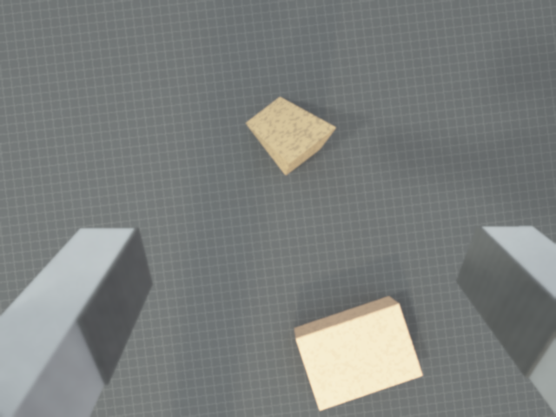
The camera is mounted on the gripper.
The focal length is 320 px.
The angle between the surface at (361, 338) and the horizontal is 0 deg.
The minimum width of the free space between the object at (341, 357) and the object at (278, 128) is 14.1 cm.
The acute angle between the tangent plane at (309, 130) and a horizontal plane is 52 deg.
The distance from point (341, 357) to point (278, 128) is 20.7 cm.
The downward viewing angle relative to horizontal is 89 deg.
